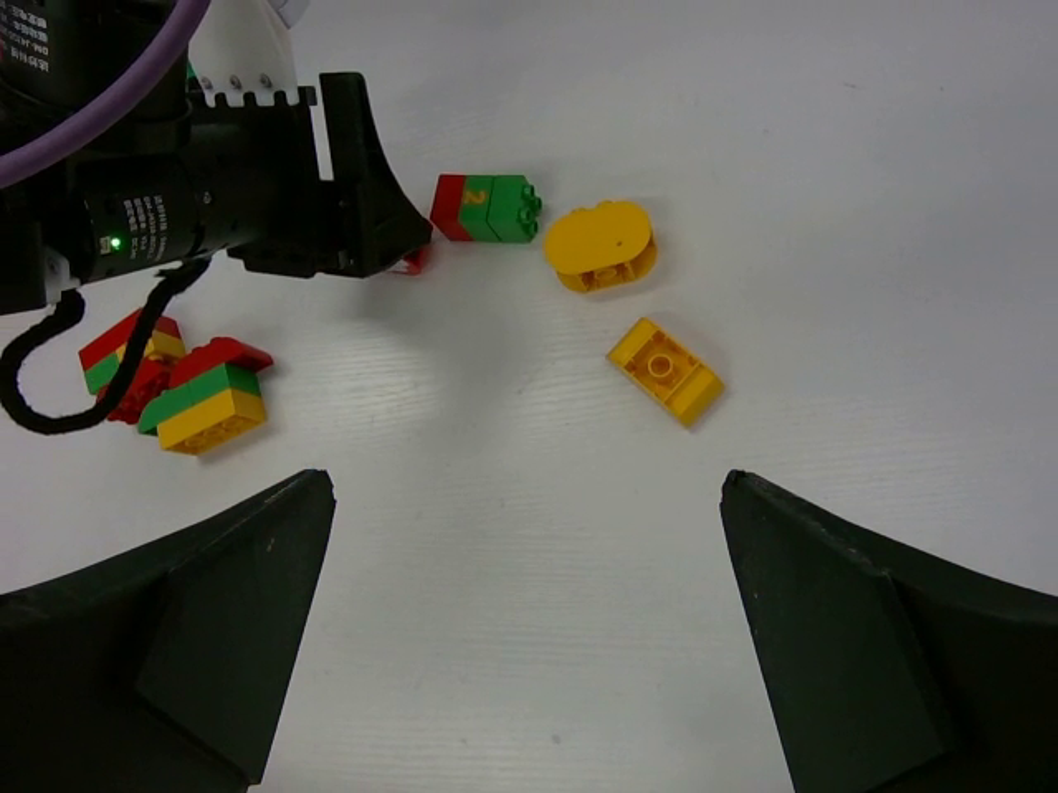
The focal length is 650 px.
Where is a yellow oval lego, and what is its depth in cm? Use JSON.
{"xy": [600, 246], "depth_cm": 37.0}
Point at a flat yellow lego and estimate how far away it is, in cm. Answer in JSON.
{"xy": [665, 370], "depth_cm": 36.4}
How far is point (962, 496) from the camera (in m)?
0.318
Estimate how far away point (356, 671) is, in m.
0.393
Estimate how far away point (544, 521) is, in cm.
37.8
